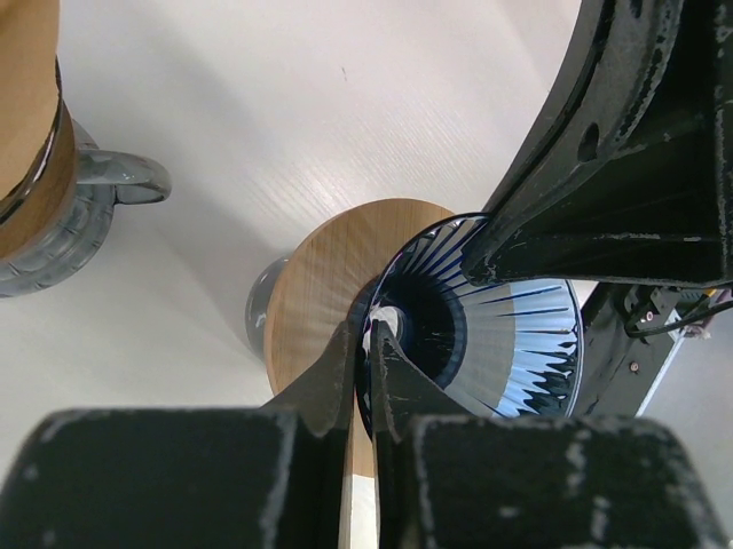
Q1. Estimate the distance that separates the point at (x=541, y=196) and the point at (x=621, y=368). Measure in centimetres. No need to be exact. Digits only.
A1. 42

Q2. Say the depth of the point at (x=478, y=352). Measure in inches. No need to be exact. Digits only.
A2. 8

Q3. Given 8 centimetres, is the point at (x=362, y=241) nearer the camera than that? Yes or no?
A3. no

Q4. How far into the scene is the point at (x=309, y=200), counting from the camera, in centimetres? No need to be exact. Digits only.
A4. 32

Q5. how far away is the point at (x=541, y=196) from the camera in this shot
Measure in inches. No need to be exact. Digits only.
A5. 5

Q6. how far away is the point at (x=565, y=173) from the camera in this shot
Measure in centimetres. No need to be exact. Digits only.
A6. 11

